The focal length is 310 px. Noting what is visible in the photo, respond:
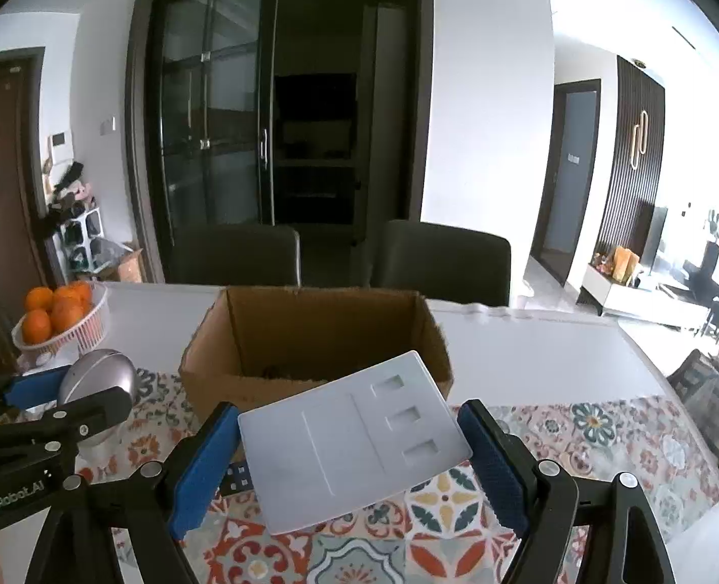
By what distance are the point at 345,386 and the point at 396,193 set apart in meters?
1.560

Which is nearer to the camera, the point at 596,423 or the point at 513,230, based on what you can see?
the point at 596,423

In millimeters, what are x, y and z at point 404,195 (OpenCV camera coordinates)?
(219, -476, 1474)

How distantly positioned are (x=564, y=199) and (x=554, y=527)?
3663 mm

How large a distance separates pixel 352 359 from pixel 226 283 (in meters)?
0.456

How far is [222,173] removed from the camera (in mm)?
1440

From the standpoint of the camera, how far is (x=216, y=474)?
0.080 metres

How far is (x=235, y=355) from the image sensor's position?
1.229 feet

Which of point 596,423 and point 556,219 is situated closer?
point 596,423

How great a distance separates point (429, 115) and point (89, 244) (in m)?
1.955

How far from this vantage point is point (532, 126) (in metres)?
1.139

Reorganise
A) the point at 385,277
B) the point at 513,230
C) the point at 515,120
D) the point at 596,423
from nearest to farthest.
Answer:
1. the point at 596,423
2. the point at 385,277
3. the point at 515,120
4. the point at 513,230

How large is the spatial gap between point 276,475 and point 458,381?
40.5 cm

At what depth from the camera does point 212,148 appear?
4.506ft

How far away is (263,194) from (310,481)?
1.557m

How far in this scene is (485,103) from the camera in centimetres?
111.7

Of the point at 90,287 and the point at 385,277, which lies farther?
the point at 385,277

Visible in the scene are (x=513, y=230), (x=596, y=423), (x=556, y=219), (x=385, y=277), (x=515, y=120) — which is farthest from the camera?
(x=556, y=219)

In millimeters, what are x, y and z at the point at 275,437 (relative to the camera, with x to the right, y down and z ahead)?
(-29, 50, 97)

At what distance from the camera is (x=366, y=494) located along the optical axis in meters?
0.083

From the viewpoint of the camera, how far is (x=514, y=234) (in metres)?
1.400

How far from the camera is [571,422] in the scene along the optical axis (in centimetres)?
36.0

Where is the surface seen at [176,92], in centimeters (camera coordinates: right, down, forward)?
(-95.4, -109.9, 120.6)
